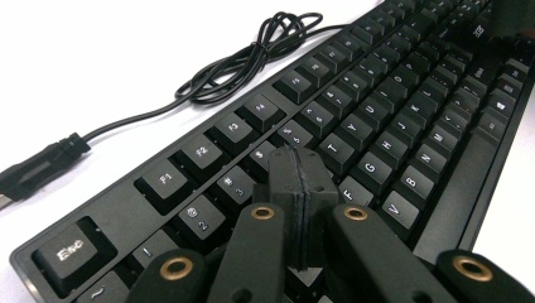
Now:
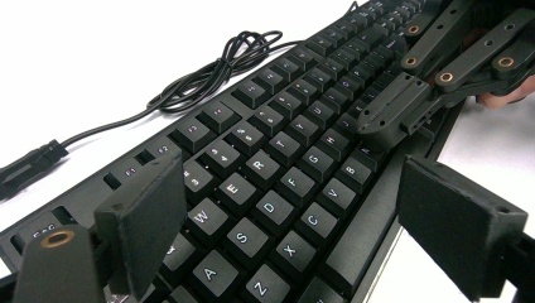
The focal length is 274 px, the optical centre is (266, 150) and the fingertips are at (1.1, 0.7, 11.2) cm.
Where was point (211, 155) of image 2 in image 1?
[255, 159]
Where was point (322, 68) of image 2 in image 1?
[371, 59]
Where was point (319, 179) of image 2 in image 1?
[377, 192]
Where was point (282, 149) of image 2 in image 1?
[334, 155]
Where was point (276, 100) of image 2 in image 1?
[324, 95]
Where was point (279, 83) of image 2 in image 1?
[326, 75]
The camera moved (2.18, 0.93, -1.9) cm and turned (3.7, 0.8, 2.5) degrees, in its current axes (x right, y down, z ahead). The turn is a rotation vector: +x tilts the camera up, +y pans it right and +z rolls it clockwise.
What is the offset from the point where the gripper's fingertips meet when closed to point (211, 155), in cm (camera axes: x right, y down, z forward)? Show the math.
Match in image 1: (255, 159)
Lens distortion: small
Corrected for the turn = (255, 159) rotated by (-3.7, -0.8, -2.5) degrees = (252, 177)
Shift in x = 252 − 211 = 41 px
Pixels from centre = 252 − 266 = -14 px
Depth = (focal length × move right − pixels from centre × move ahead) / shift = (274 × 2.18 − (-14) × (-1.9)) / 41 = (597.32 − 26.6) / 41 = 570.72 / 41 = 13.9 cm
Right of the camera = (x − centre x) × depth / focal length = (211 − 266) × 13.9 / 274 = -2.8 cm
Down from the camera = (y − centre y) × depth / focal length = (155 − 150) × 13.9 / 274 = 0.3 cm
From the fingertips = (right, down, depth) − fingertips = (-2.8, 0.3, 13.9) − (1.1, 0.7, 11.2) = (-3.9, -0.4, 2.7) cm
Between the fingers? no
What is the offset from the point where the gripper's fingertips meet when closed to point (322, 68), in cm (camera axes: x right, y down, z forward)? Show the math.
Match in image 1: (371, 59)
Lens distortion: small
Corrected for the turn = (371, 59) rotated by (-3.7, -0.8, -2.5) degrees = (361, 74)
Shift in x = 361 − 322 = 39 px
Pixels from centre = 361 − 266 = 95 px
Depth = (focal length × move right − pixels from centre × move ahead) / shift = (274 × 2.18 − 95 × (-1.9)) / 39 = (597.32 − (-180.5)) / 39 = 777.82 / 39 = 19.9 cm
Right of the camera = (x − centre x) × depth / focal length = (322 − 266) × 19.9 / 274 = 4.1 cm
Down from the camera = (y − centre y) × depth / focal length = (68 − 150) × 19.9 / 274 = -6.0 cm
From the fingertips = (right, down, depth) − fingertips = (4.1, -6.0, 19.9) − (1.1, 0.7, 11.2) = (3.0, -6.7, 8.7) cm
Between the fingers? no
